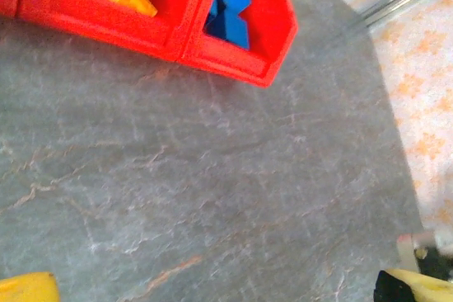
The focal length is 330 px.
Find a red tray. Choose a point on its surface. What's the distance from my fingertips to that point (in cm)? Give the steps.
Where the fingertips would meet: pixel (214, 287), depth ≈ 9.4 cm
Red tray: pixel (53, 3), depth ≈ 20.6 cm
Ahead = object depth − fingertip depth = 20.6 − 9.4 = 11.2 cm
Right of the fingertips ≈ -10.2 cm
Down from the fingertips ≈ -14.0 cm
Total distance = √(ahead² + right² + down²) = √(11.2² + (-10.2)² + (-14.0)²) = 20.6 cm
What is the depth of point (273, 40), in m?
0.34
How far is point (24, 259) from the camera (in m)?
0.19
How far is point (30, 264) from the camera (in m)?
0.19
